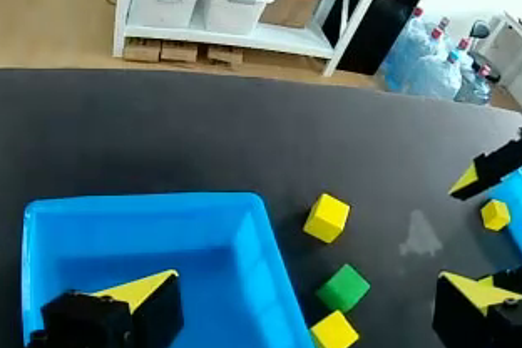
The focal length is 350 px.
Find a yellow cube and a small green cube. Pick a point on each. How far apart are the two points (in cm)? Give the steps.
Yellow cube: at (327, 221), depth ~ 31.7 cm
Small green cube: at (345, 288), depth ~ 27.9 cm
Offset in the image plane ~ 5.3 cm
Depth offset = 31.7 - 27.9 = 3.8 cm
Straight-line distance = sqrt(offset in the image plane**2 + depth offset**2) = sqrt(5.3**2 + 3.8**2) = 6.5 cm
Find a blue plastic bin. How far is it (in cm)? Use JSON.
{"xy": [519, 191], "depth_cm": 44.3}
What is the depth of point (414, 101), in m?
0.599
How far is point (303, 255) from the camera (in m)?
0.317
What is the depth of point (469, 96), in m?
1.799
